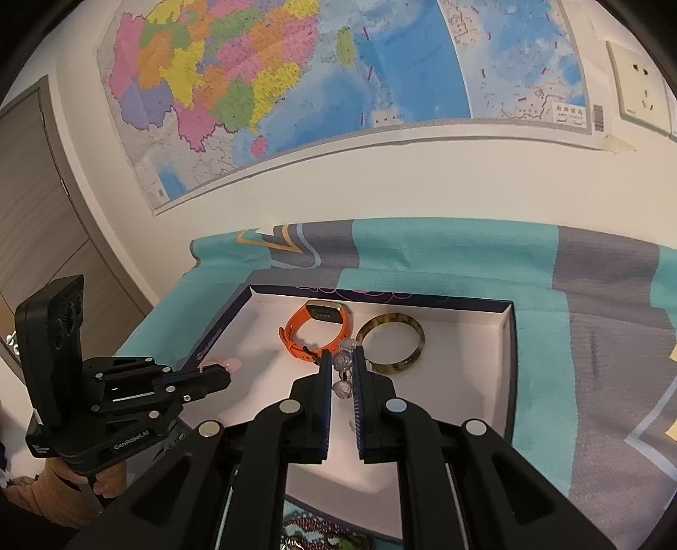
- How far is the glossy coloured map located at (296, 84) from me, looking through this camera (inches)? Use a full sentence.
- The scene depth at the glossy coloured map located at (296, 84) is 9.1 inches.
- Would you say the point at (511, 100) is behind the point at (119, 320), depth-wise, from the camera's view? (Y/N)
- N.
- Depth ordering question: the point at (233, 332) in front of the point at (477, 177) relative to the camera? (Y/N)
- N.
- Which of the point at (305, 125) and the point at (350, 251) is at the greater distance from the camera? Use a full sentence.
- Of the point at (305, 125) and the point at (350, 251), the more distant from the viewpoint is the point at (350, 251).
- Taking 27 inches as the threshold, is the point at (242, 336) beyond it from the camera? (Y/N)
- N.
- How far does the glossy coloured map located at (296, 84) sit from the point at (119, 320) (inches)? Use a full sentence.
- The Euclidean distance from the point at (119, 320) to the glossy coloured map located at (296, 84) measures 57.0 inches.
